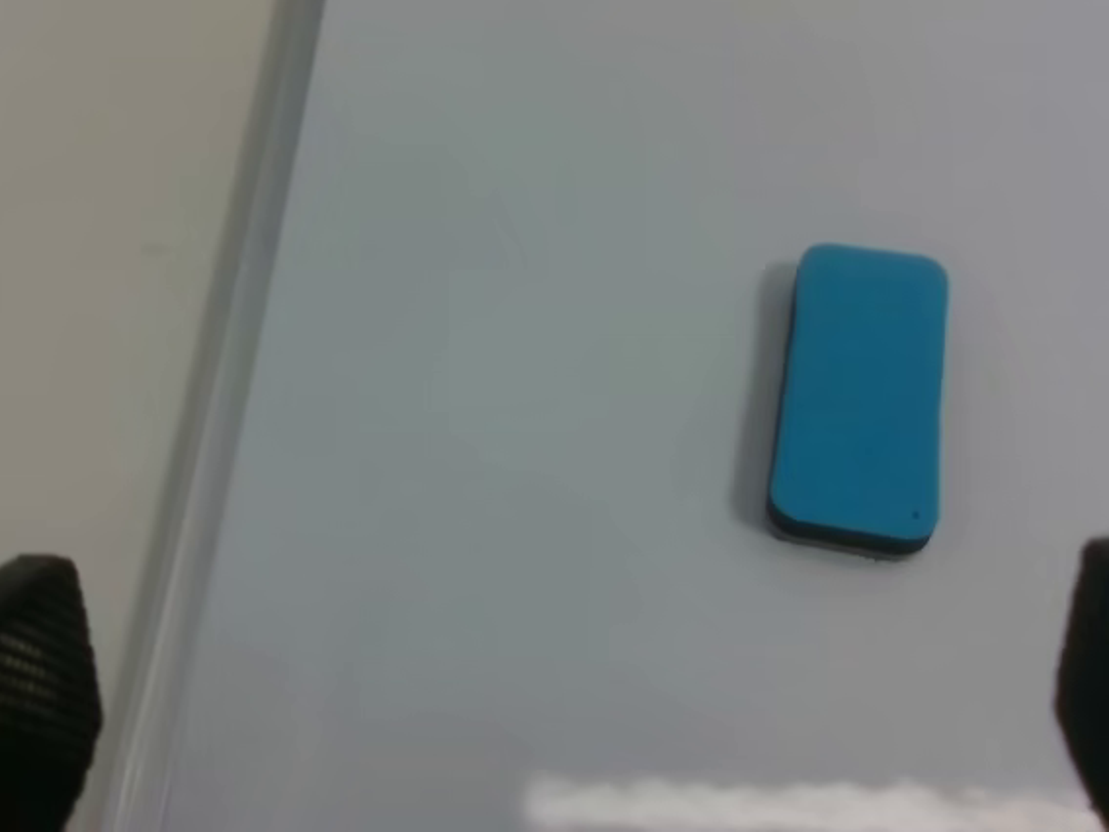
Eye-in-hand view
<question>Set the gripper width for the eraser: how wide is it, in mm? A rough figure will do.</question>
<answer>51 millimeters</answer>
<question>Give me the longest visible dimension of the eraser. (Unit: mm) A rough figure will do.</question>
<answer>107 millimeters</answer>
